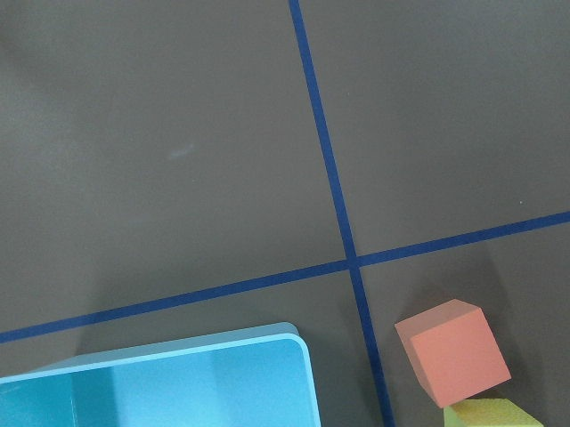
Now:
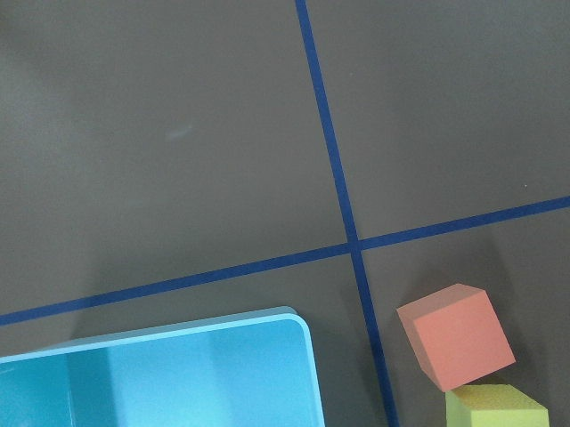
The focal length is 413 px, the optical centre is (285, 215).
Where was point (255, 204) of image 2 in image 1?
[255, 221]
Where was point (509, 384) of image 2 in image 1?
[506, 399]
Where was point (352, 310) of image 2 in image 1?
[351, 326]
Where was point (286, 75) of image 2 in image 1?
[285, 95]
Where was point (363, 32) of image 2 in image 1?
[361, 53]
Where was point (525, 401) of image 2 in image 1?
[522, 416]
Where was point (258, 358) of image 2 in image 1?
[259, 374]
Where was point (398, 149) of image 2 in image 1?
[395, 167]
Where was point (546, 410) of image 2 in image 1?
[542, 425]
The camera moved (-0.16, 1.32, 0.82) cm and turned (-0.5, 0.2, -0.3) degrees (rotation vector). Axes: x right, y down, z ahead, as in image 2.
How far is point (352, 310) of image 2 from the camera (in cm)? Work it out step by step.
In image 1: (351, 326)
Lens distortion: small
Without the rotation = (351, 326) rotated by (0.5, -0.2, 0.3) degrees = (349, 322)
Parallax in y = 322 - 310 = 12 px
Pixels from centre = 322 - 215 = 107 px
Depth = (focal length · move down - pixels from centre · move ahead) / parallax = (413 · 1.32 - 107 · 0.82) / 12 = (545.16 - 87.74) / 12 = 457.42 / 12 = 38.1 cm
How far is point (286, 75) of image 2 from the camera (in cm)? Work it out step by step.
In image 1: (285, 95)
Lens distortion: small
Without the rotation = (285, 95) rotated by (0.5, -0.2, 0.3) degrees = (284, 91)
Parallax in y = 91 - 75 = 16 px
Pixels from centre = 91 - 215 = -124 px
Depth = (focal length · move down - pixels from centre · move ahead) / parallax = (413 · 1.32 - (-124) · 0.82) / 16 = (545.16 - (-101.68)) / 16 = 646.84 / 16 = 40.4 cm
